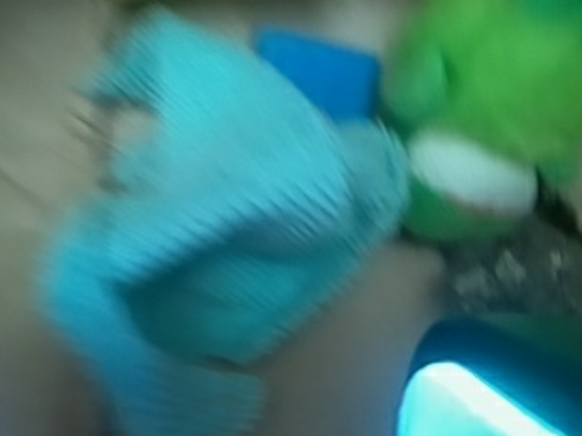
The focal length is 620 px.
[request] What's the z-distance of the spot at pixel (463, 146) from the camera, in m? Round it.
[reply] Around 0.12 m.
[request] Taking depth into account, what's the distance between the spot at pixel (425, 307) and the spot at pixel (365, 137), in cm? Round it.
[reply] Around 6 cm.
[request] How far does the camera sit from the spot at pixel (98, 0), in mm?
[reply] Around 143 mm.
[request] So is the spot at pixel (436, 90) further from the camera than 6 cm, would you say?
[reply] Yes.
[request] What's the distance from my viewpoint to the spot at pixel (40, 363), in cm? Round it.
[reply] Around 14 cm.
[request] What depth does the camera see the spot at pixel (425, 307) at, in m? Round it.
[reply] Around 0.16 m.
